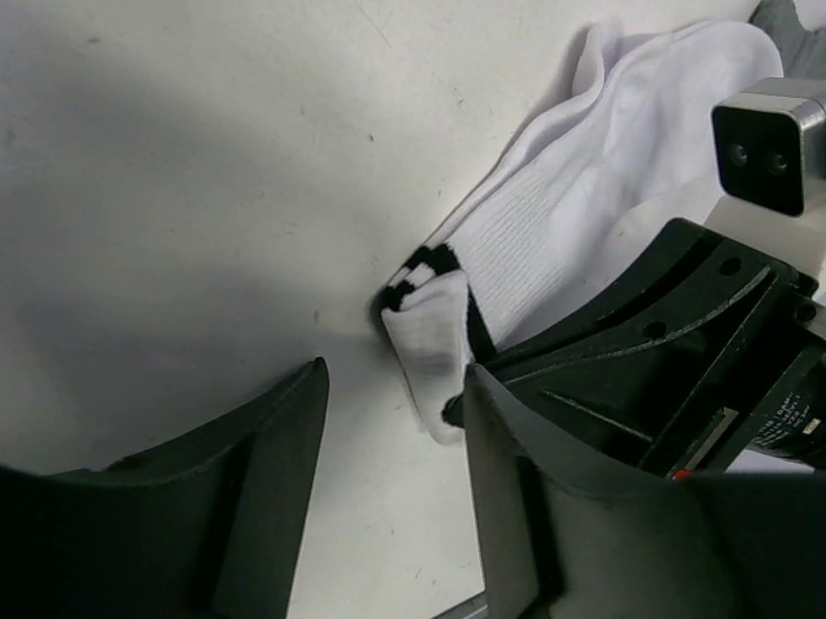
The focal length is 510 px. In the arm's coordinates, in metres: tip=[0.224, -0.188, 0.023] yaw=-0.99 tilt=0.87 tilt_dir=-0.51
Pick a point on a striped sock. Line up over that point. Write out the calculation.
Striped sock: pixel (580, 206)
Where the gripper would land: (354, 351)
Offset right in the image: about 0.131 m
Offset up in the image: about 0.018 m
Image right, in the arm's axes = (cos(yaw), sin(yaw)) = (cos(-0.99), sin(-0.99)) = (0.549, -0.836)
Image up, in the arm's axes = (-sin(yaw), cos(yaw)) = (0.836, 0.549)
Move = offset right * image right + offset up * image up = 0.131 * (0.549, -0.836) + 0.018 * (0.836, 0.549) = (0.087, -0.100) m
New position = tip + move = (0.224, -0.188) + (0.087, -0.100) = (0.311, -0.288) m
Length of the move = sqrt(0.087^2 + (-0.100)^2) = 0.133 m
Already lined up (within 0.02 m)? 0.133 >= 0.02, so no
